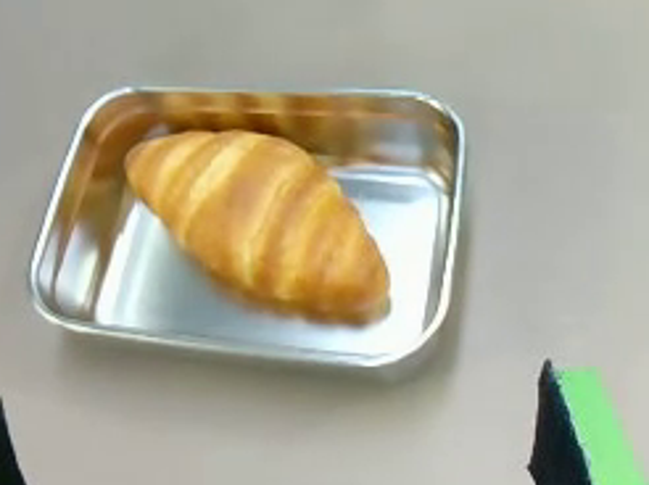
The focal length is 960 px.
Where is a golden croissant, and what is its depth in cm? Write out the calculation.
Pixel: (244, 199)
Edges: (179, 134), (362, 317)
Size in pixels = √((362 − 179)² + (317 − 134)²) = 259 px
Real size ≈ 12.2 cm
Depth = focal length × real size / size in pixels = 960 × 12.2 / 259 = 45.2 cm
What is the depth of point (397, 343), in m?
0.41
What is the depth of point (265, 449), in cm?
40.2
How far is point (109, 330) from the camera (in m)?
0.42
